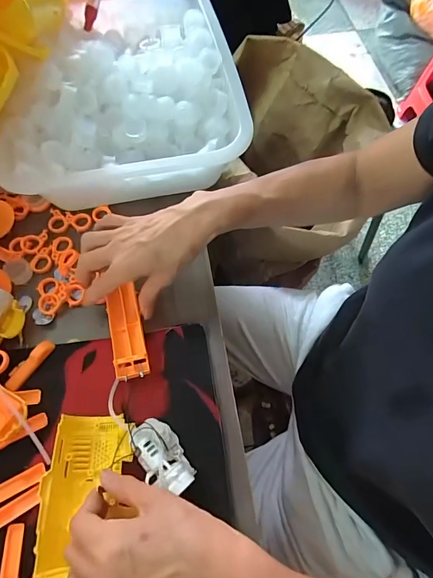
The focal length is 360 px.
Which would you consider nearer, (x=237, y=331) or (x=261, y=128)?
(x=237, y=331)

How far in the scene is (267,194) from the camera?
0.339m

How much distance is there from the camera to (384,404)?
25.6 cm

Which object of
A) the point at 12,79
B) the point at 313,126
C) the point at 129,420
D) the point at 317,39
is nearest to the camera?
the point at 129,420

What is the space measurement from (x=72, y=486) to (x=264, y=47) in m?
0.781

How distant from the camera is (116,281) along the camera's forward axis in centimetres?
34.3

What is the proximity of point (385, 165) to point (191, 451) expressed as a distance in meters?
0.325

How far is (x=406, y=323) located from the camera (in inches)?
9.94

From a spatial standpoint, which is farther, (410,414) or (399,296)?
(399,296)

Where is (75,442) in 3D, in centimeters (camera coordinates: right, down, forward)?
(-13.5, 14.7, 34.0)

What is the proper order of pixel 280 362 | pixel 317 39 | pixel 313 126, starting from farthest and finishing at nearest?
pixel 317 39
pixel 313 126
pixel 280 362

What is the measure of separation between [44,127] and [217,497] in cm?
44.6

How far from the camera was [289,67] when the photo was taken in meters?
0.680

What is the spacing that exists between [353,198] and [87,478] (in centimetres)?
38.0

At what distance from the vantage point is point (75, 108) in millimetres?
435

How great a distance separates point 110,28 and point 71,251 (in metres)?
0.372

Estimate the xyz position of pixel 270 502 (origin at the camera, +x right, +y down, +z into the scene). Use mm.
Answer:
(67, 264, 441)

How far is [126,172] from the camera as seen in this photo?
39.6cm

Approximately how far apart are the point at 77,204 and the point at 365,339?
368 millimetres

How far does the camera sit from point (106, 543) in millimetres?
243

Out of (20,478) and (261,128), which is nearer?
(20,478)

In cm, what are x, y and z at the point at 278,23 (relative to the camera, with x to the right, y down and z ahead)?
(16.5, -70.4, 94.3)

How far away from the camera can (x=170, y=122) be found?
1.460 feet
